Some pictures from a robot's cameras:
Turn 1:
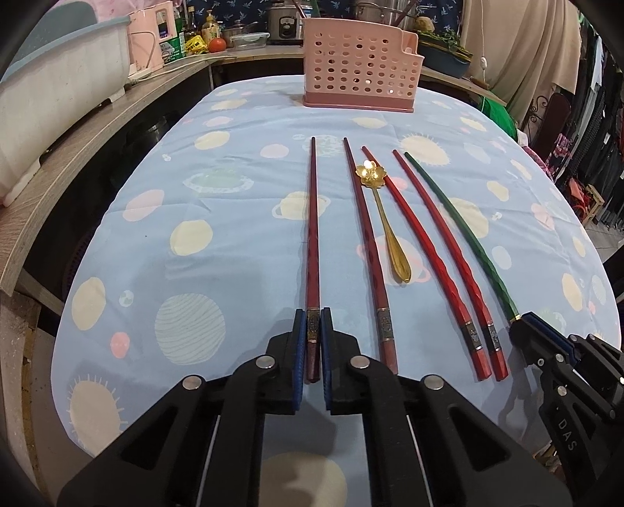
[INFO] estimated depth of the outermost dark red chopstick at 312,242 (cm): 16.1
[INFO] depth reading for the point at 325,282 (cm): 14.6
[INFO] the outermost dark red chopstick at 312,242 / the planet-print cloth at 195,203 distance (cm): 10.9
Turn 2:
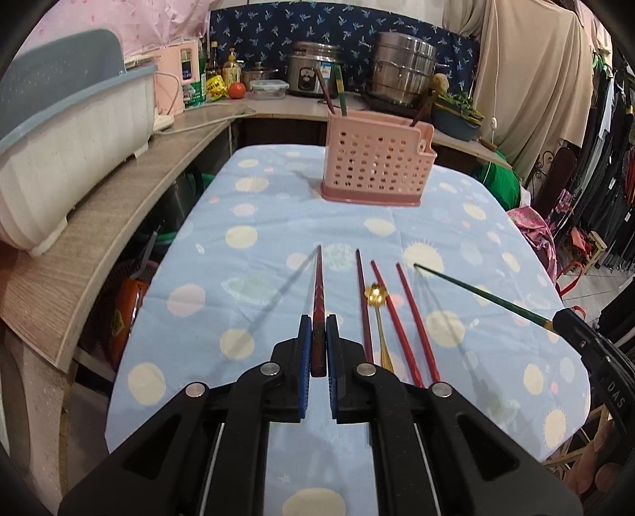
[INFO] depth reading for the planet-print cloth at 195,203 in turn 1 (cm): 18.5
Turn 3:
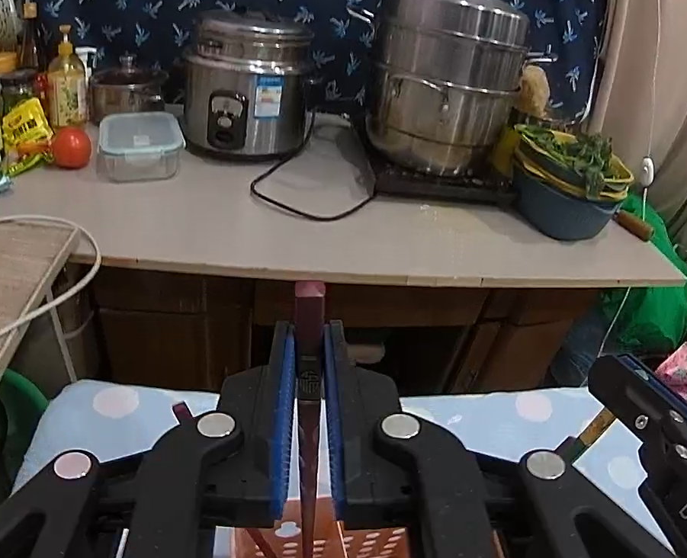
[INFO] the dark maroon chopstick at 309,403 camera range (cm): 12.4
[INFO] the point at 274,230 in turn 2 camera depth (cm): 33.9
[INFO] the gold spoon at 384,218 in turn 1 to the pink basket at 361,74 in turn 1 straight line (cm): 25.3
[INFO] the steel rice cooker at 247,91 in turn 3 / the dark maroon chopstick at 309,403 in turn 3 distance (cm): 72.7
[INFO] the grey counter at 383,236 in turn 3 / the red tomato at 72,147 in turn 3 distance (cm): 55.9
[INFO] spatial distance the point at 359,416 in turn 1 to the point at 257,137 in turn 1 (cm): 27.9
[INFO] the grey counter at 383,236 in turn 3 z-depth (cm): 71.0
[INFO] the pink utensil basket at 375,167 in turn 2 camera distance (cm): 35.9
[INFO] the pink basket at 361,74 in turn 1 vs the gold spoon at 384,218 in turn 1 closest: gold spoon
